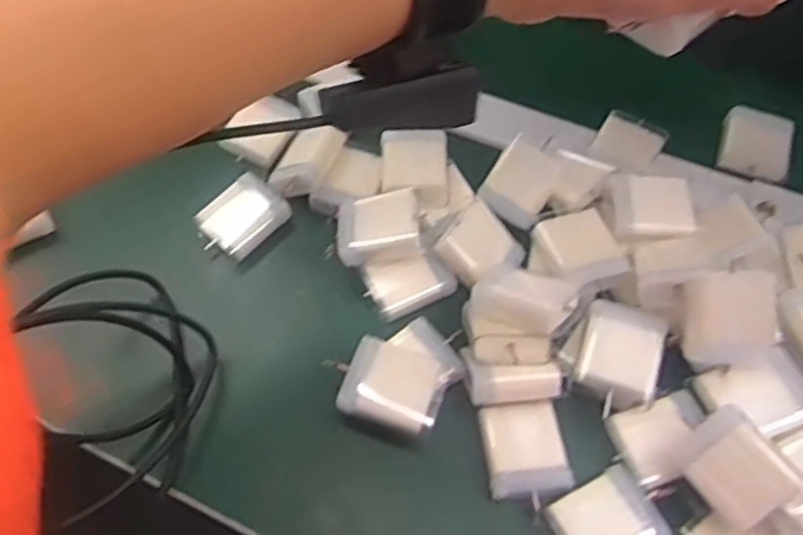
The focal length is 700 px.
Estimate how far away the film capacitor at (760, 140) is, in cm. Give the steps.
Edges: (720, 137), (791, 151)
True span ≈ 4.9 cm
Span in pixels = √((791 − 720)² + (151 − 137)²) = 72 px
Depth = focal length × true span / span in pixels = 700 × 4.9 / 72 = 47.6 cm
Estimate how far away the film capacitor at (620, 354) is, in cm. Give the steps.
Edges: (641, 310), (615, 409)
True span ≈ 5.6 cm
Span in pixels = √((641 − 615)² + (409 − 310)²) = 102 px
Depth = focal length × true span / span in pixels = 700 × 5.6 / 102 = 38.4 cm
